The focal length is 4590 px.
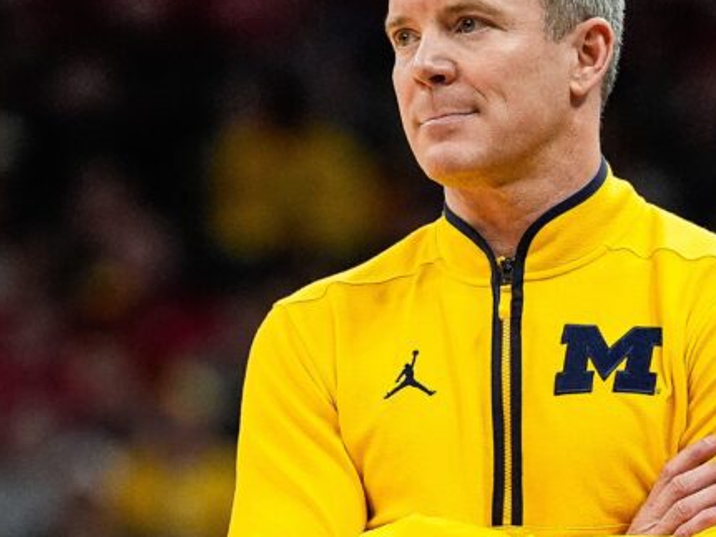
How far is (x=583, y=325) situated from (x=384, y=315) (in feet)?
1.28

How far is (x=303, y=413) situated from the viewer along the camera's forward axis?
6661mm

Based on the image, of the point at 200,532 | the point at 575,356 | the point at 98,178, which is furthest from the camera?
the point at 98,178

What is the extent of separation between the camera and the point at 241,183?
2466 centimetres

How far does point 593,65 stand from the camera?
21.6 feet

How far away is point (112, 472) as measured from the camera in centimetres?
2101

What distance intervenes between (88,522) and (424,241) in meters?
13.1

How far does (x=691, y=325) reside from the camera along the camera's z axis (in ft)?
21.1

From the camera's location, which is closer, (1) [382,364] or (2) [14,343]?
(1) [382,364]

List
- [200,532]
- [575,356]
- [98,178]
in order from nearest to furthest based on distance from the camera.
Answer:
[575,356] < [200,532] < [98,178]

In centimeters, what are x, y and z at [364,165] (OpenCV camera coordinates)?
(4, -55, 2467)

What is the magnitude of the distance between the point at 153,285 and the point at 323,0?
433 cm

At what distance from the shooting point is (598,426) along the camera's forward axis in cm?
632

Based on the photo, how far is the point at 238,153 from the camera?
2474 cm

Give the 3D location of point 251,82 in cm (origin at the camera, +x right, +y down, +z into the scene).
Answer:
(-59, -103, 2536)

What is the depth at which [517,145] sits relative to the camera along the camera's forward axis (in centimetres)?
648

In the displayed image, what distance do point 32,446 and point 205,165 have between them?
153 inches

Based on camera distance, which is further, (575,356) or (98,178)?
(98,178)

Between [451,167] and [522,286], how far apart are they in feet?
0.73

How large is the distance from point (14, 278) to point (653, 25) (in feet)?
14.7

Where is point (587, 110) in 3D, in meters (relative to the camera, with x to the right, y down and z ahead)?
(0.33, -0.23, 6.67)

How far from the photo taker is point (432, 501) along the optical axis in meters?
6.42

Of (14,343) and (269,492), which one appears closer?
(269,492)
